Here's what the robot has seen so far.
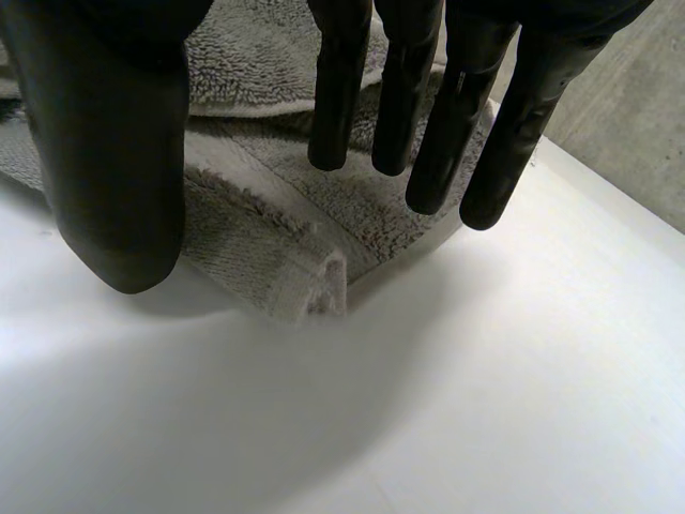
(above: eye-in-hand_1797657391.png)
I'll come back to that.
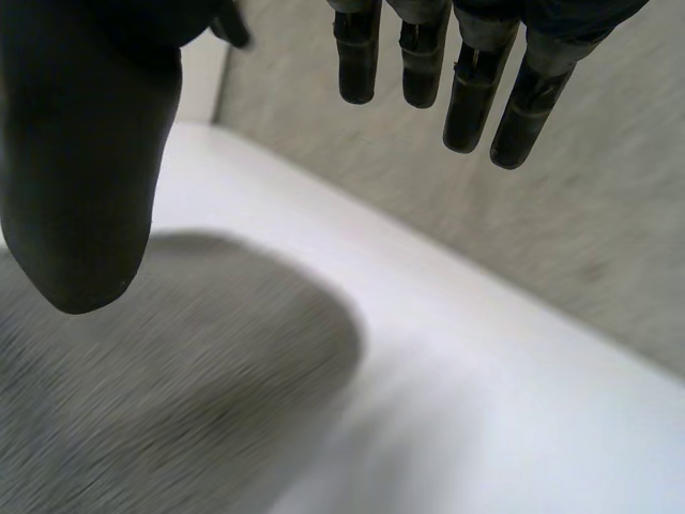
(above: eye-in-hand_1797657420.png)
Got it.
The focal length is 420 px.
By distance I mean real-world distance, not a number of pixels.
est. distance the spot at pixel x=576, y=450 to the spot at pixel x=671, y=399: 0.242 metres.
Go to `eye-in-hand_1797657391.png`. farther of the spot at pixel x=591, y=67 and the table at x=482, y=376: The spot at pixel x=591, y=67.
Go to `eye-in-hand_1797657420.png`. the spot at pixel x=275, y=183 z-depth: 0.692 metres.
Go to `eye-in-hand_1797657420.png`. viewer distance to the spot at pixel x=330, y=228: 0.585 metres.
